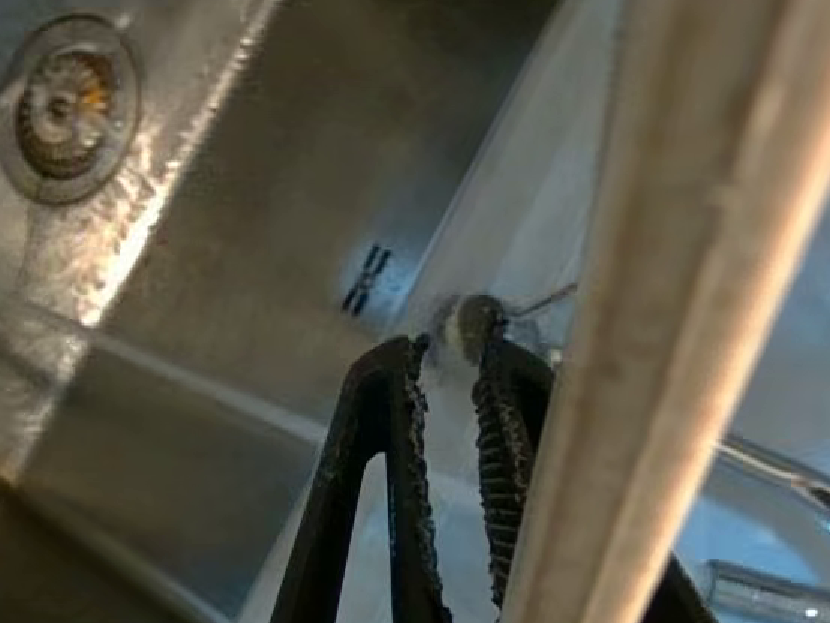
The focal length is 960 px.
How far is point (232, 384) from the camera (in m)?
0.614
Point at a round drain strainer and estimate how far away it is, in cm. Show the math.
Position in the image: (69, 90)
Endpoints: (32, 198), (102, 20)
Apparent size = √((102 − 32)² + (198 − 20)²) = 191 px
Actual size ≈ 11.1 cm
Distance = focal length × actual size / apparent size = 960 × 11.1 / 191 = 55.8 cm
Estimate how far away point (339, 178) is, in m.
0.629
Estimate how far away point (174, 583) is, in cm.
58.9
